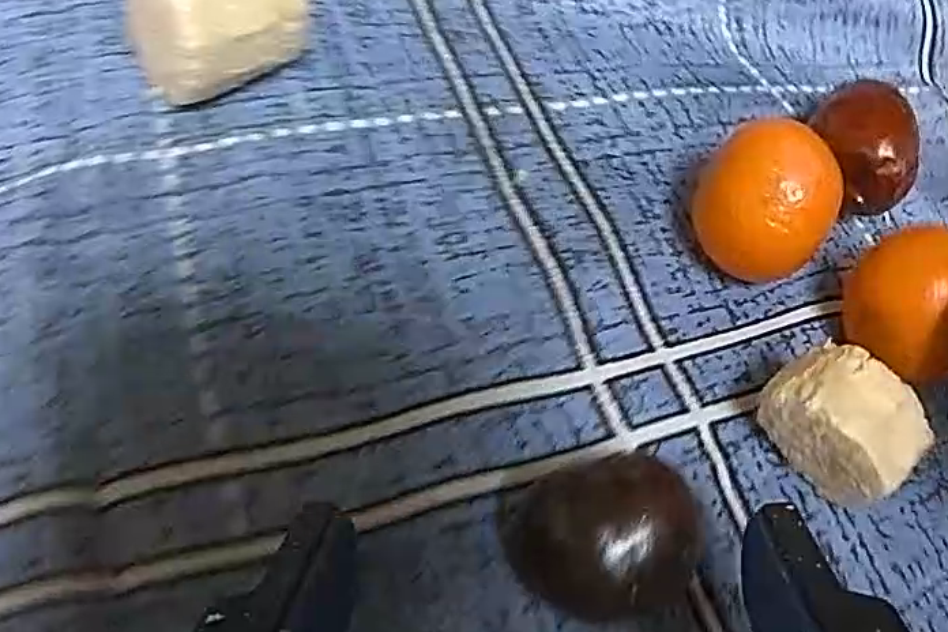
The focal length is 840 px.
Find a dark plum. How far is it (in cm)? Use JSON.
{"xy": [602, 537], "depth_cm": 12.0}
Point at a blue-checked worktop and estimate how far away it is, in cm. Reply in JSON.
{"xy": [10, 339], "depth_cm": 12.8}
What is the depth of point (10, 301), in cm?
13.1
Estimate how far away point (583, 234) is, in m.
0.175
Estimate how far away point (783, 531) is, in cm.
10.6
